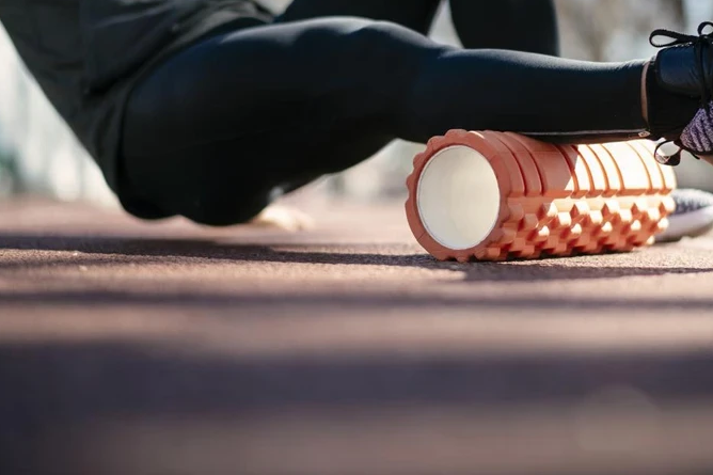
> depth of the white end cap of roller at (458, 198)
Roughly 1.53 metres.
> Range to the foam roller at (535, 196)?
1.42 metres, roughly.
> Not the pixel distance, the real one: how far is the foam roller at (535, 196) from the white end cap of roller at (458, 198)?
Close to 0.14 metres.
> Between the surface at (194, 124) and the surface at (165, 20), how far is it?
About 0.17 metres apart.
> depth of the surface at (165, 20)
1.69 metres from the camera.
